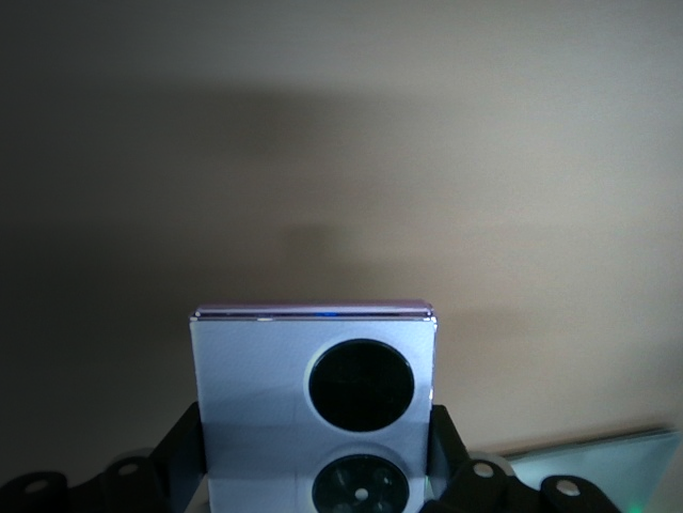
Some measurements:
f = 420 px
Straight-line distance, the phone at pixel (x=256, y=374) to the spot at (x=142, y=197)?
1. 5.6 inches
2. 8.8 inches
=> 1.
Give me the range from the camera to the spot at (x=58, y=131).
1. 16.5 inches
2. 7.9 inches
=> 2.
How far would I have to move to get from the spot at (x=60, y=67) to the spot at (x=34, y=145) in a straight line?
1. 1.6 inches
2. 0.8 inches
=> 1.
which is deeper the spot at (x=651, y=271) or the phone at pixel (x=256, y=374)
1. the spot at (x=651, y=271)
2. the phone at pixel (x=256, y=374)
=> 1.
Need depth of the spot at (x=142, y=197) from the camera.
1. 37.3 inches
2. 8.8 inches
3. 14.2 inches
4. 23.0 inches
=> 2.
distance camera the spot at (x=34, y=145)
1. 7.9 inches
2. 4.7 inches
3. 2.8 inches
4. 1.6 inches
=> 1.
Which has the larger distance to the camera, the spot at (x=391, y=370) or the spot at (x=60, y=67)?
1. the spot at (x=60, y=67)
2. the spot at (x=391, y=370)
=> 1.
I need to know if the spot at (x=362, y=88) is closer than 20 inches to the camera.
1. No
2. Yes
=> 2.
